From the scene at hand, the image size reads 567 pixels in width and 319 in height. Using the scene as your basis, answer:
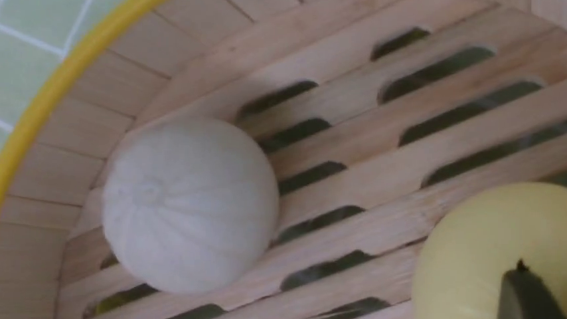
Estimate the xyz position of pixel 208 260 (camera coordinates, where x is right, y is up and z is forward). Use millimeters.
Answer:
(-20, -27, 163)

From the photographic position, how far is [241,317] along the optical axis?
7.19 inches

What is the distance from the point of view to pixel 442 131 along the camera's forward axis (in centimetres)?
17.0

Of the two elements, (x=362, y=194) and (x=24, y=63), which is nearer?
(x=362, y=194)

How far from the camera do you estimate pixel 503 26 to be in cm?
16.7

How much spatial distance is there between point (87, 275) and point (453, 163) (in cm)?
12.1

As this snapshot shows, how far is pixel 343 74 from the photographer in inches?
7.30

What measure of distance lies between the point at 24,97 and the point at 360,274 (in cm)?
18.7

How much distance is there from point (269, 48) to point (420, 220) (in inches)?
2.86

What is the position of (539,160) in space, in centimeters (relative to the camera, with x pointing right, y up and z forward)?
(6.8, 0.0, 15.7)

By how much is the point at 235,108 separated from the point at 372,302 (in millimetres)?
75

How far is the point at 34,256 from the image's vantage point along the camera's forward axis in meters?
0.193

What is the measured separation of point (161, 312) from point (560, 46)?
0.142m

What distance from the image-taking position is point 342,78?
18.5cm

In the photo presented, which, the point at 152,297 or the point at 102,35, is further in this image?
the point at 152,297

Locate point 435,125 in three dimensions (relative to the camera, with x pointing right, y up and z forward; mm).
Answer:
(44, 10, 173)

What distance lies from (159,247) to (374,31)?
8.9cm

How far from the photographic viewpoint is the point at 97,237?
19.9cm

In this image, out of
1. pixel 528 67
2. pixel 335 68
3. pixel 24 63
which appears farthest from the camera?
pixel 24 63

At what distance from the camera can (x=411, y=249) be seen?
0.166 metres

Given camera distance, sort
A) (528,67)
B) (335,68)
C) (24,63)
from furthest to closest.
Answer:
(24,63) → (335,68) → (528,67)

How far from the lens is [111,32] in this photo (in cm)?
17.3

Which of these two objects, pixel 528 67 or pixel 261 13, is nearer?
pixel 528 67
